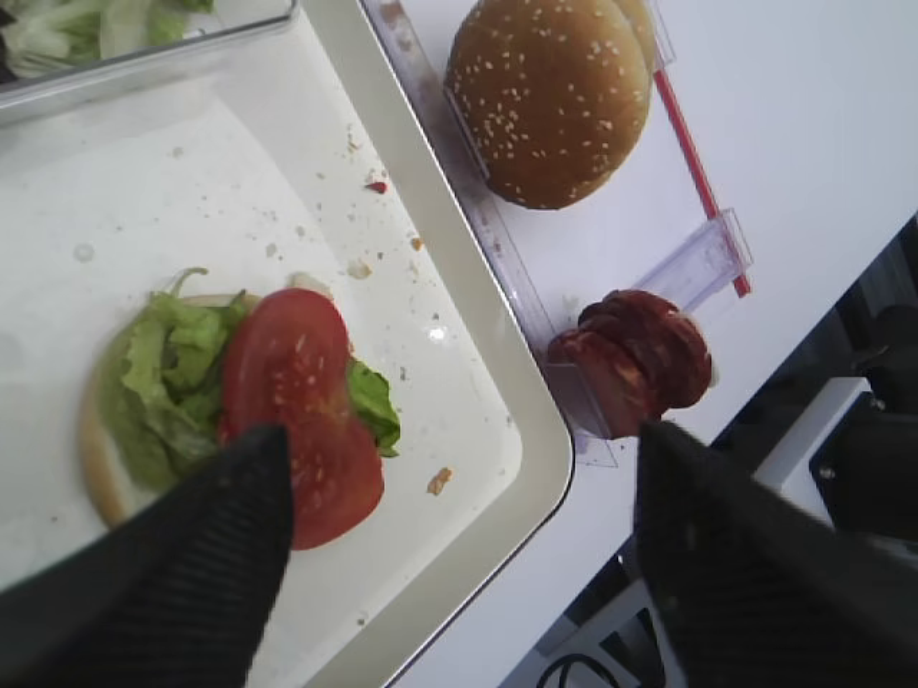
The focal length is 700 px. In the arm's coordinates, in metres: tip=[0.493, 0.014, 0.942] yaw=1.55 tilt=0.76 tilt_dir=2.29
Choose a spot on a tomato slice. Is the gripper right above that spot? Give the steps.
Tomato slice: pixel (284, 366)
Spot straight below the gripper: (205, 431)
Gap right in the picture ≈ 0.011 m
Gap up in the picture ≈ 0.021 m
Picture right, in the arm's axes = (cos(yaw), sin(yaw)) = (cos(1.55), sin(1.55)) = (0.021, 1.000)
Picture up, in the arm's axes = (-sin(yaw), cos(yaw)) = (-1.000, 0.021)
Move = gap right * picture right + gap up * picture up = 0.011 * (0.021, 1.000) + 0.021 * (-1.000, 0.021) = (-0.021, 0.011) m
New position = tip + move = (0.493, 0.014) + (-0.021, 0.011) = (0.472, 0.025) m
Length of the move = sqrt((-0.021)^2 + 0.011^2) = 0.024 m
Lined up (within 0.02 m)? 0.024 >= 0.02, so no
